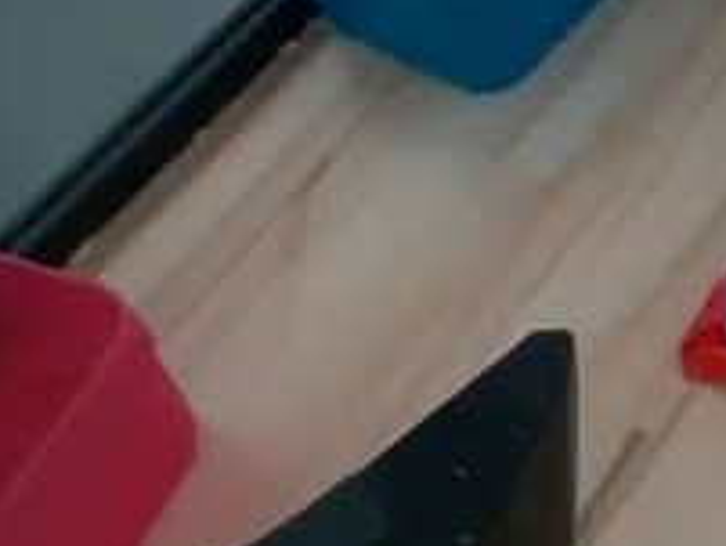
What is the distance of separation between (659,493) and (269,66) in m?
0.26

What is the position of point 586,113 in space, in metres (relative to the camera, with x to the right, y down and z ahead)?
(0.086, -0.061, 0.442)

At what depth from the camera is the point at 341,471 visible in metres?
0.39

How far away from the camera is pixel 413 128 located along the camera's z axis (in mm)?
467

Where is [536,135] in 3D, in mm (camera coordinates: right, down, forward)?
(67, -52, 444)

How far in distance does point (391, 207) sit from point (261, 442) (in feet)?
0.33

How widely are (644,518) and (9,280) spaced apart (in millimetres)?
218

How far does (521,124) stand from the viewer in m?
0.45

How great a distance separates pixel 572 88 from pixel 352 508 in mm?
397

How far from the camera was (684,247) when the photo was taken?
0.39 metres

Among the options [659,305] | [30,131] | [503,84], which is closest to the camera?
[659,305]

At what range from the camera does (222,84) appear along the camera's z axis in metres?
0.51

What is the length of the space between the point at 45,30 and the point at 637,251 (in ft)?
5.94

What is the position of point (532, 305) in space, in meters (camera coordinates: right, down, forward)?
(0.059, 0.011, 0.400)

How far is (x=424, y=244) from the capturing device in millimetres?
432

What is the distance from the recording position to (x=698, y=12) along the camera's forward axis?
0.45 meters

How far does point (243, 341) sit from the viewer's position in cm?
43.5

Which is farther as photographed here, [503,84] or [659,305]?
[503,84]

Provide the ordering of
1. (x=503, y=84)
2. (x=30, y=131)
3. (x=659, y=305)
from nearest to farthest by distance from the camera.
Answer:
1. (x=659, y=305)
2. (x=503, y=84)
3. (x=30, y=131)

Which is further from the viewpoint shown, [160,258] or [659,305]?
[160,258]

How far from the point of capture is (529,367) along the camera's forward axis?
0.316ft

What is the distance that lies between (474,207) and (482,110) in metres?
0.05
